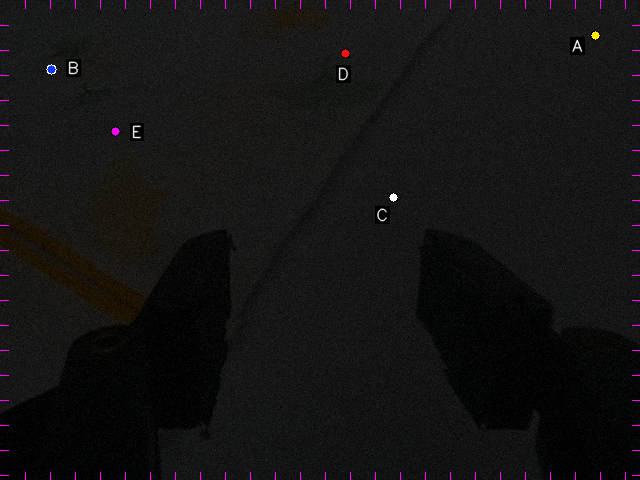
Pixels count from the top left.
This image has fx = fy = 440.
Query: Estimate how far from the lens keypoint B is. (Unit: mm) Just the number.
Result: 280
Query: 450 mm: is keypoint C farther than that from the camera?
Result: no
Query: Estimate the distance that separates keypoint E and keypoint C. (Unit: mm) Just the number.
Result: 153
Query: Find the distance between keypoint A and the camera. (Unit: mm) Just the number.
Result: 252
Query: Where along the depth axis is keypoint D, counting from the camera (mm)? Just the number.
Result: 257
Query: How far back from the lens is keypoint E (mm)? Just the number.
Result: 228
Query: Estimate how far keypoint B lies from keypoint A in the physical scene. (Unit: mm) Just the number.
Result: 336
